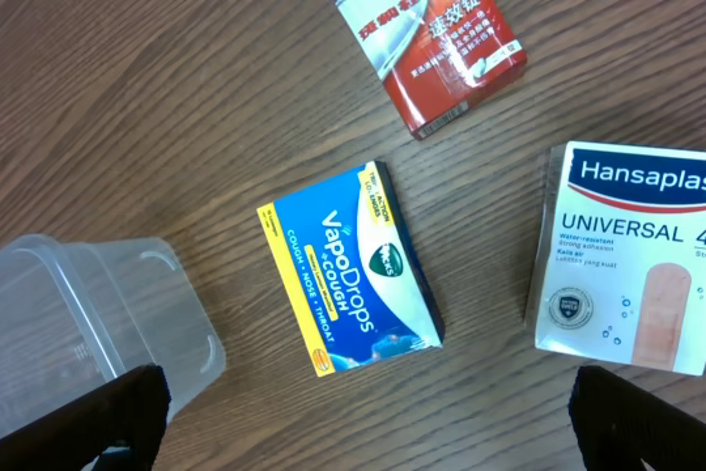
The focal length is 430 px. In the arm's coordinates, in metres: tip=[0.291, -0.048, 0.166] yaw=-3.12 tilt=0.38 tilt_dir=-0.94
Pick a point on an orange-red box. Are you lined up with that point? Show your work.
Orange-red box: pixel (443, 51)
Spot straight below the gripper: (427, 257)
Error right in the image ~ 0.008 m
Error up in the image ~ 0.115 m
Image right, in the arm's axes = (cos(yaw), sin(yaw)) = (cos(-3.12), sin(-3.12)) = (-1.000, -0.022)
Image up, in the arm's axes = (-sin(yaw), cos(yaw)) = (0.022, -1.000)
Move = error right * image right + error up * image up = 0.008 * (-1.000, -0.022) + 0.115 * (0.022, -1.000) = (-0.005, -0.115) m
Target = tip + move = (0.291, -0.048) + (-0.005, -0.115) = (0.286, -0.163) m
Distance to move = sqrt((-0.005)**2 + (-0.115)**2) = 0.115 m
Lined up (within 0.02 m)? 0.115 >= 0.02, so no
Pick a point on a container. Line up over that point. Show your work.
Container: pixel (89, 292)
Spot straight below the gripper: (427, 257)
Error right in the image ~ -0.169 m
Error up in the image ~ -0.011 m
Image right, in the arm's axes = (cos(yaw), sin(yaw)) = (cos(-3.12), sin(-3.12)) = (-1.000, -0.022)
Image up, in the arm's axes = (-sin(yaw), cos(yaw)) = (0.022, -1.000)
Move = error right * image right + error up * image up = -0.169 * (-1.000, -0.022) + (-0.011) * (0.022, -1.000) = (0.169, 0.015) m
Target = tip + move = (0.291, -0.048) + (0.169, 0.015) = (0.460, -0.033) m
Distance to move = sqrt(0.169**2 + 0.015**2) = 0.170 m
Lined up already (within 0.02 m)? 0.170 >= 0.02, so no
